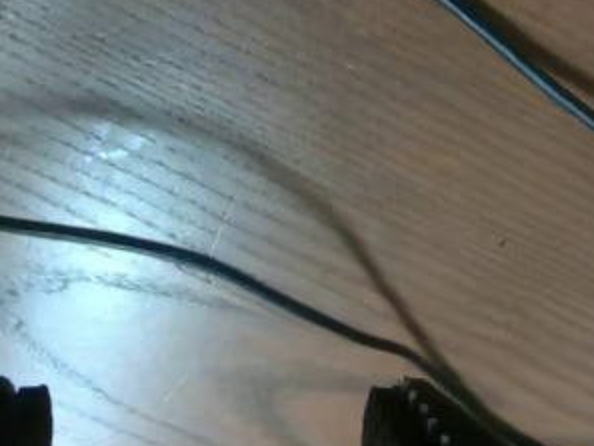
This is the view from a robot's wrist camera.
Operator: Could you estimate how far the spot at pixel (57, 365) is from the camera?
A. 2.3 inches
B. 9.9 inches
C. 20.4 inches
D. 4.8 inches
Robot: B
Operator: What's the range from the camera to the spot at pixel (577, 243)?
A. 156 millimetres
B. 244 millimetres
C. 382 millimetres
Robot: B
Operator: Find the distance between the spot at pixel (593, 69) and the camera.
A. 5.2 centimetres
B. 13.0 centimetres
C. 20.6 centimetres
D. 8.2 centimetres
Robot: C
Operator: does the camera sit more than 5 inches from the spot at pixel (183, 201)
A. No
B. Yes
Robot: B
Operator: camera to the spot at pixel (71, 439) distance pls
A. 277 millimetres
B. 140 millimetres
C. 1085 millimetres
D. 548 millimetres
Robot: A
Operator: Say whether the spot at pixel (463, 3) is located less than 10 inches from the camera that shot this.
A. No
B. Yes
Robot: B
